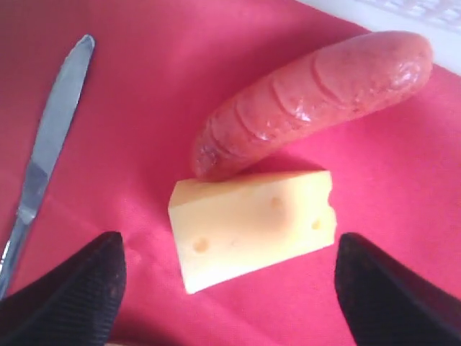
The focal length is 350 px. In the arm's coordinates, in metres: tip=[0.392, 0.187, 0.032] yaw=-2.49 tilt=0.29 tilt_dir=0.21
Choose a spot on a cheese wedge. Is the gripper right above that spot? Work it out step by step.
Cheese wedge: at (253, 227)
Spot straight below the gripper: (241, 242)
Error right in the image ≈ 0.003 m
Error up in the image ≈ 0.004 m
Image right, in the arm's axes = (cos(yaw), sin(yaw)) = (cos(-2.49), sin(-2.49)) = (-0.795, -0.606)
Image up, in the arm's axes = (-sin(yaw), cos(yaw)) = (0.606, -0.795)
Move = error right × image right + error up × image up = 0.003 × (-0.795, -0.606) + 0.004 × (0.606, -0.795) = (0.000, -0.005) m
New position = tip + move = (0.392, 0.187) + (0.000, -0.005) = (0.392, 0.182) m
Length of the move = √(0.000² + (-0.005)²) = 0.005 m
Lined up (within 0.02 m)? 0.005 < 0.02, so yes
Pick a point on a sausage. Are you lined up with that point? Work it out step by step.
Sausage: at (316, 97)
Spot straight below the gripper: (241, 242)
Error right in the image ≈ 0.023 m
Error up in the image ≈ 0.053 m
Image right, in the arm's axes = (cos(yaw), sin(yaw)) = (cos(-2.49), sin(-2.49)) = (-0.795, -0.606)
Image up, in the arm's axes = (-sin(yaw), cos(yaw)) = (0.606, -0.795)
Move = error right × image right + error up × image up = 0.023 × (-0.795, -0.606) + 0.053 × (0.606, -0.795) = (0.014, -0.056) m
New position = tip + move = (0.392, 0.187) + (0.014, -0.056) = (0.406, 0.131) m
Length of the move = √(0.014² + (-0.056)²) = 0.058 m
Lined up (within 0.02 m)? 0.058 ≥ 0.02, so no
